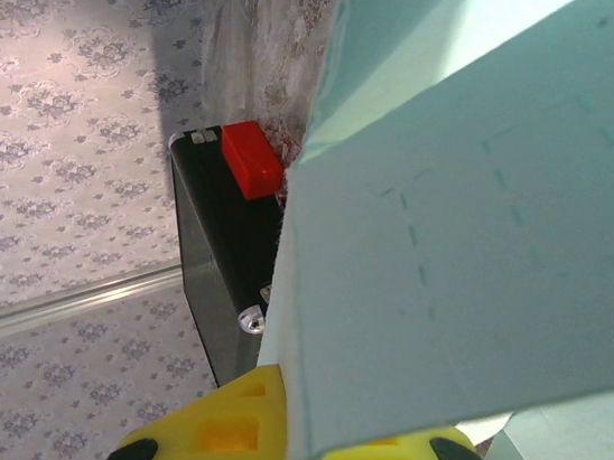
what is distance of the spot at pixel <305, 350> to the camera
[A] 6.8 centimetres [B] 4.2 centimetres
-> A
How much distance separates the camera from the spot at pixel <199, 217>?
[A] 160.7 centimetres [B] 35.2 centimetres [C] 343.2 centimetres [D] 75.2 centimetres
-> B
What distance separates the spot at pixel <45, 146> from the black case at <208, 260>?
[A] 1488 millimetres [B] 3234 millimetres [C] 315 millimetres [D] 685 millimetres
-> C
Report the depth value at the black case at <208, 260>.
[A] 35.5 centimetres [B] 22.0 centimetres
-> A
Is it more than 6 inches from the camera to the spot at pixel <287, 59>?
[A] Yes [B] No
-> A
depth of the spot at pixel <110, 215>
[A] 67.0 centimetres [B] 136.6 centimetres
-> A
